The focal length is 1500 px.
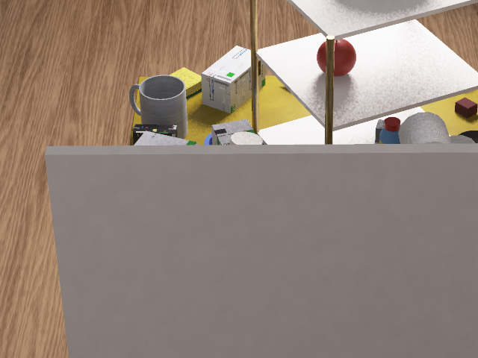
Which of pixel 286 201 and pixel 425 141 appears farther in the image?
pixel 425 141

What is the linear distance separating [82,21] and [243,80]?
5.855 ft

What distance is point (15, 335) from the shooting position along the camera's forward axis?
136.00 inches

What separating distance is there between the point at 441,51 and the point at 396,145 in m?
0.891

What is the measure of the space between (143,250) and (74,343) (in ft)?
0.643

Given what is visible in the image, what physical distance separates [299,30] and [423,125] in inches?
86.63

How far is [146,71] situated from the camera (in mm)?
4382

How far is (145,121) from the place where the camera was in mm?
2848

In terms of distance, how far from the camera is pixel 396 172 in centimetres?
190.6

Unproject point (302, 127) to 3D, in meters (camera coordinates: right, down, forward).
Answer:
(0.122, -0.100, 2.885)

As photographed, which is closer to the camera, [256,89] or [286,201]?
[286,201]

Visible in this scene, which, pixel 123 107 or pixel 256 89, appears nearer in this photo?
pixel 256 89

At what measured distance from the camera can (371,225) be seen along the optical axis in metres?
1.957

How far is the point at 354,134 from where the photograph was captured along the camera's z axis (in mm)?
2861

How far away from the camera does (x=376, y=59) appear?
2.737 metres

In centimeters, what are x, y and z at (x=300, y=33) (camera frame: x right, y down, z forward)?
(18.7, -44.4, 454.5)

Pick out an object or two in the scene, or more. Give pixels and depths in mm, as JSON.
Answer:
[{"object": "block", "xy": [466, 107], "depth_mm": 2902}, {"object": "mug", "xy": [162, 102], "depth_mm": 2803}]

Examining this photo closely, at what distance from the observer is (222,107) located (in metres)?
2.945
